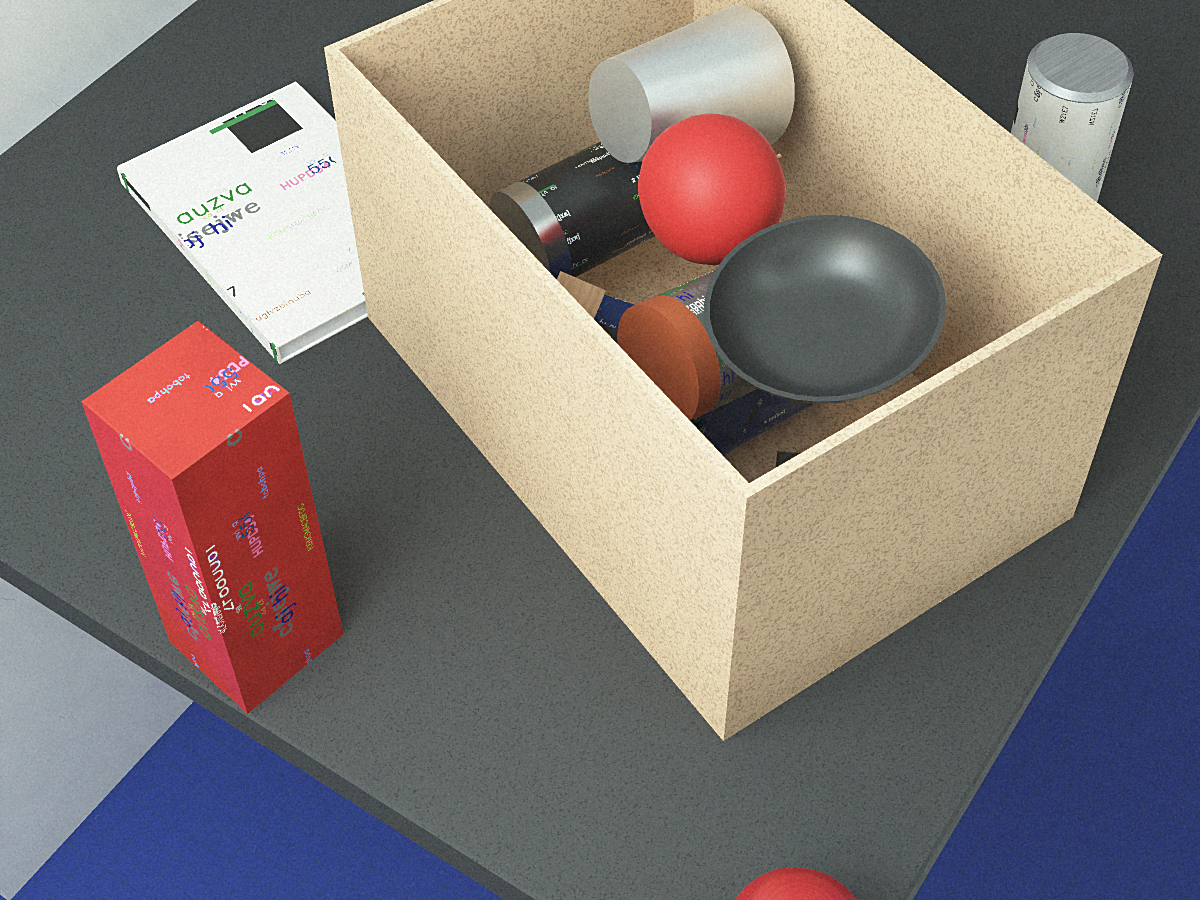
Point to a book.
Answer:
(262, 217)

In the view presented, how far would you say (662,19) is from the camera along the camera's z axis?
3.701ft

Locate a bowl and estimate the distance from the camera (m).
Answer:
(824, 309), 0.941 m

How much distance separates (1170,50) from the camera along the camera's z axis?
1.318 meters

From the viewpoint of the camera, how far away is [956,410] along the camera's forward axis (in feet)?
2.827

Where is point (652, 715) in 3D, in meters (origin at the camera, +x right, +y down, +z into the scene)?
(0.029, 0.145, 0.976)

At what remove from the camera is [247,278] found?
1.160m

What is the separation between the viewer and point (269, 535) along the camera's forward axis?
896 millimetres

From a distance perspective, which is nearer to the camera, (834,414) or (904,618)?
(904,618)

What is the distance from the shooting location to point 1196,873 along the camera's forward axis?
178.5 centimetres

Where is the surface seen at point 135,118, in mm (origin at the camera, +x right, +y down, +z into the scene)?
(-333, -238, 1280)

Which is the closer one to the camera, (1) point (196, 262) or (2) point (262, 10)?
(1) point (196, 262)

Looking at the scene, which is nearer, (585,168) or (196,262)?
(585,168)

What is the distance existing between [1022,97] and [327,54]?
1.473ft

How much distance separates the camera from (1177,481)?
2088 mm

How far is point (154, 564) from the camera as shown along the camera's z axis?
92.6 centimetres

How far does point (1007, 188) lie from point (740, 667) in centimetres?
29.3

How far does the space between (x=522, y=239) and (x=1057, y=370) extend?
333 mm

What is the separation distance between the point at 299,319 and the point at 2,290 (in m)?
0.207
